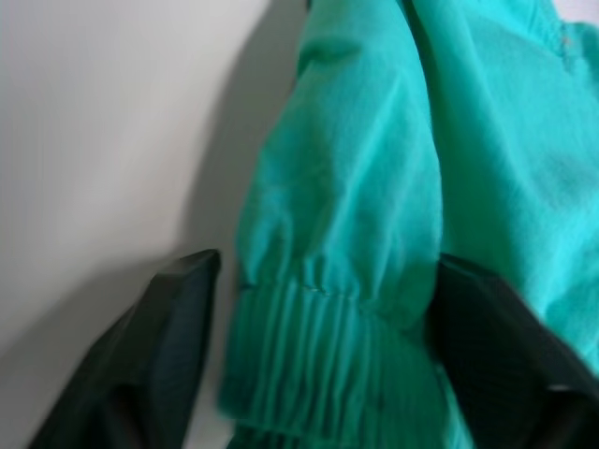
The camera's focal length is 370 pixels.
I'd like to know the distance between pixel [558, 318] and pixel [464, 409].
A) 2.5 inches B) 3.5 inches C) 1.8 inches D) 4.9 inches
C

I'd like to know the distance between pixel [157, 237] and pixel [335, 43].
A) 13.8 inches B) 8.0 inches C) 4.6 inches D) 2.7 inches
D

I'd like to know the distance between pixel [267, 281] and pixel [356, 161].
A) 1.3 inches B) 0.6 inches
A

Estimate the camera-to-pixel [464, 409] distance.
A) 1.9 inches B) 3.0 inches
B

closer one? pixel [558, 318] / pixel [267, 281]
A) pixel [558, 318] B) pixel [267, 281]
B

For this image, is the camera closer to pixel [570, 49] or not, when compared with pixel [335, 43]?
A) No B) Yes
A

